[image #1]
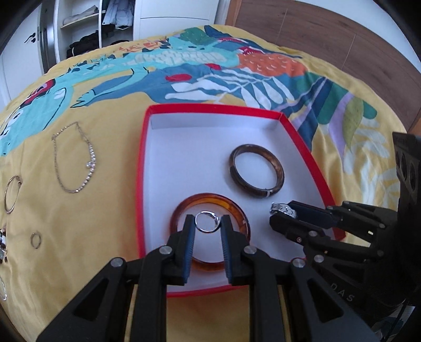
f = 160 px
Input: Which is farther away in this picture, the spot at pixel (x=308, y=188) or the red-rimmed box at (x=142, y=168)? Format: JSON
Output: {"estimate": "spot at pixel (x=308, y=188)"}
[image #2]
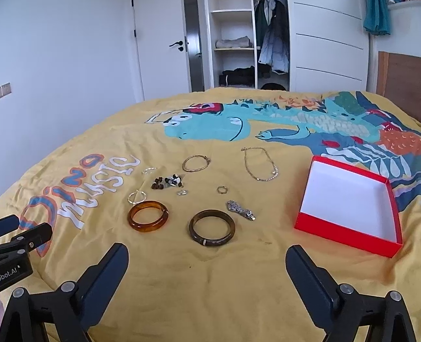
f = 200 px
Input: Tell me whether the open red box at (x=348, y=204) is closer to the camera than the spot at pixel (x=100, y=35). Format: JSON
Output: {"estimate": true}
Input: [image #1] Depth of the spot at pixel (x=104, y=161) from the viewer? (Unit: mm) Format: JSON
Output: {"estimate_mm": 170}
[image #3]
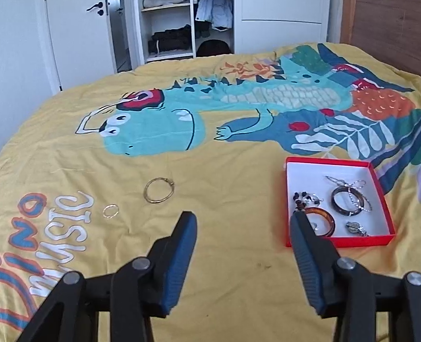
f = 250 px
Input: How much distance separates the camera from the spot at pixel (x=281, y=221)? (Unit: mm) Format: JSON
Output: {"estimate_mm": 433}
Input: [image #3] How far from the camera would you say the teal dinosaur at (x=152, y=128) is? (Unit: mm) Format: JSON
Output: {"estimate_mm": 728}
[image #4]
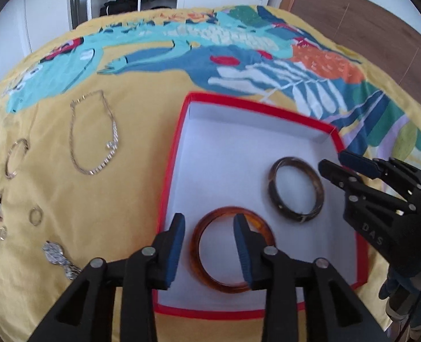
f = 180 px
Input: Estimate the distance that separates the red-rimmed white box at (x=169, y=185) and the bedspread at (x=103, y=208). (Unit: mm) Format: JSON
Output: {"estimate_mm": 71}
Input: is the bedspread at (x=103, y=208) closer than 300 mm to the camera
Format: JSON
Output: {"estimate": true}
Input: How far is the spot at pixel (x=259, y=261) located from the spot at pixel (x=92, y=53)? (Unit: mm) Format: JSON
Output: {"estimate_mm": 529}
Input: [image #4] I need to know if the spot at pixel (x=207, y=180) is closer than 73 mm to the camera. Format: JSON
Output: {"estimate": false}
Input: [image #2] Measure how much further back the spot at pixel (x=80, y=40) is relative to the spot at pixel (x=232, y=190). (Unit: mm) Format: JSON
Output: {"estimate_mm": 921}
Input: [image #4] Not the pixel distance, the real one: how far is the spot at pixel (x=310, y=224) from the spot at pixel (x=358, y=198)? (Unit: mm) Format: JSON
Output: {"estimate_mm": 78}
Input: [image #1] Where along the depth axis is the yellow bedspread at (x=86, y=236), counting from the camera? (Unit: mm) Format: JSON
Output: {"estimate_mm": 119}
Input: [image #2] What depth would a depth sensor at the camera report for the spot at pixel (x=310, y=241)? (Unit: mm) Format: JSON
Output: {"estimate_mm": 272}
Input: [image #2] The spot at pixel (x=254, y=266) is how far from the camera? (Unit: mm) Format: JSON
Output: {"estimate_mm": 248}
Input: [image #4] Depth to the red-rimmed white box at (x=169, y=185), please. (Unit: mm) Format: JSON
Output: {"estimate_mm": 135}
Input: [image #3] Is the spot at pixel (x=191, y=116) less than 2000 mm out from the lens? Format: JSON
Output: {"estimate": true}
